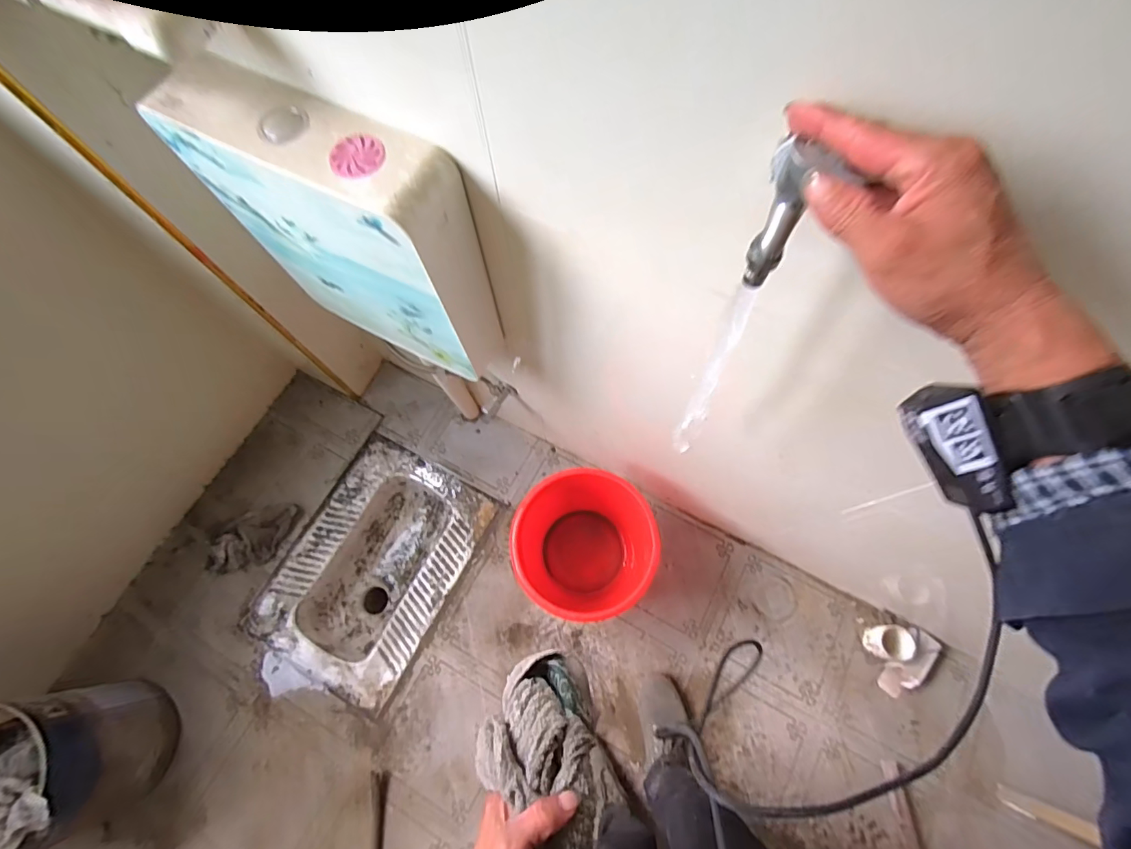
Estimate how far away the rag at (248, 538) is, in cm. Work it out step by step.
Endpoints: (209, 543), (302, 515)
Real span ≈ 25.1 cm
Span in the image = sqrt((302 - 209)^2 + (543 - 515)^2) = 97 px
Focal length ≈ 480 px
Distance from the camera = focal length * real span / span in the image = 480 * 25.1 / 97 = 124.2 cm
